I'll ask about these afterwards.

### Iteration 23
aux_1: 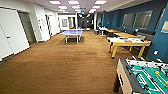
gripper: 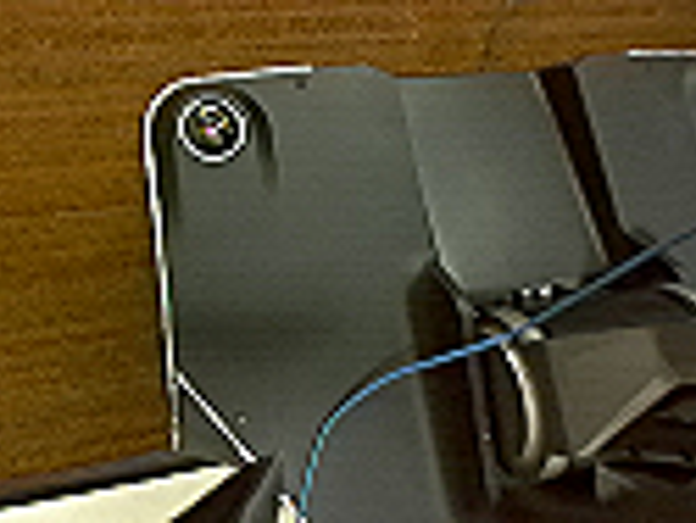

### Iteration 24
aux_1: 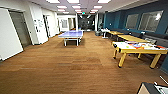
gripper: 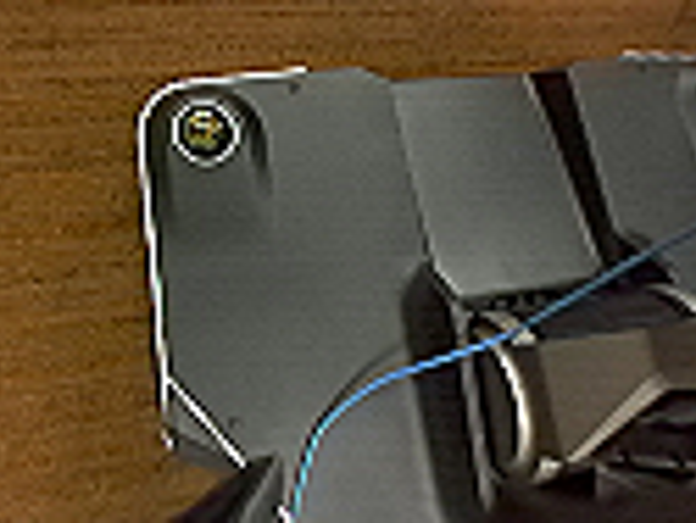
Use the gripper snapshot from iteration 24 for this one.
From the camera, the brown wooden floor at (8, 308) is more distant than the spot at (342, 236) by 0.193 m.
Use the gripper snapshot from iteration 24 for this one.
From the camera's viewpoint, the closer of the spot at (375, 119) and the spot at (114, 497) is the spot at (375, 119).
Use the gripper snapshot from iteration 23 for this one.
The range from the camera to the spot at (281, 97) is 0.439 m.
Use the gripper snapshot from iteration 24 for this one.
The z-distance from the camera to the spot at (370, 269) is 0.424 m.
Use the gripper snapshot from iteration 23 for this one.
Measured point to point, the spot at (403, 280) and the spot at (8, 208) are 0.547 m apart.
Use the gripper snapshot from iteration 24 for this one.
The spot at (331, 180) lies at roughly 0.436 m from the camera.
